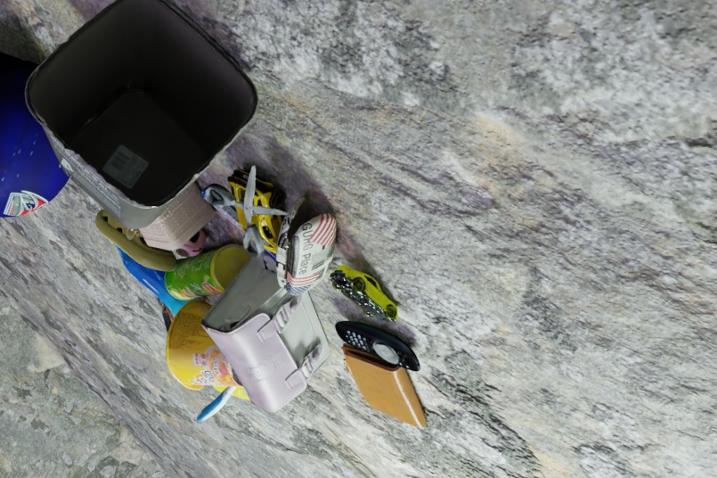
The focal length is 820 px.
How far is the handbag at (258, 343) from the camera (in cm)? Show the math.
Opposite edges: (215, 303), (306, 388)
Physical size across the line of sight ~ 17.8 cm
Apparent size = sqrt((306 - 215)**2 + (388 - 303)**2) = 125 px
Depth = focal length * physical size / apparent size = 820 * 17.8 / 125 = 116.8 cm
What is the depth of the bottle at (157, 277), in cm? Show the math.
Opposite edges: (118, 248), (180, 309)
Physical size across the line of sight ~ 15.5 cm
Apparent size = sqrt((180 - 118)**2 + (309 - 248)**2) = 87 px
Depth = focal length * physical size / apparent size = 820 * 15.5 / 87 = 146.1 cm
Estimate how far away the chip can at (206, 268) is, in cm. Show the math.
Opposite edges: (165, 286), (250, 258)
Physical size across the line of sight ~ 14.0 cm
Apparent size = sqrt((250 - 165)**2 + (286 - 258)**2) = 89 px
Depth = focal length * physical size / apparent size = 820 * 14.0 / 89 = 129.0 cm
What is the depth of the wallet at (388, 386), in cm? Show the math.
Opposite edges: (342, 346), (425, 425)
Physical size across the line of sight ~ 16.3 cm
Apparent size = sqrt((425 - 342)**2 + (425 - 346)**2) = 115 px
Depth = focal length * physical size / apparent size = 820 * 16.3 / 115 = 116.2 cm
